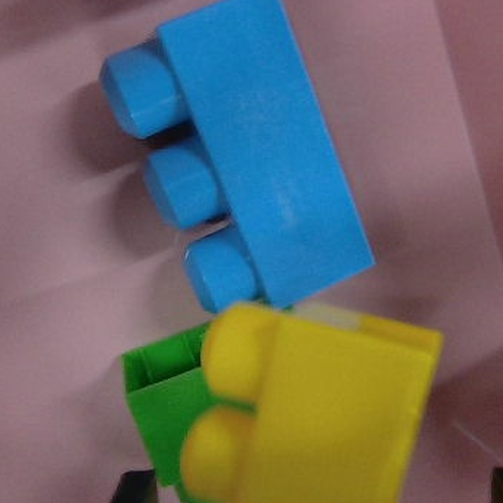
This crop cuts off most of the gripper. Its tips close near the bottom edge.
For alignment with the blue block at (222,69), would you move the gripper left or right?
left
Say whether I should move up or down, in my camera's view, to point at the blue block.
up
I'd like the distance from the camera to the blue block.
200mm
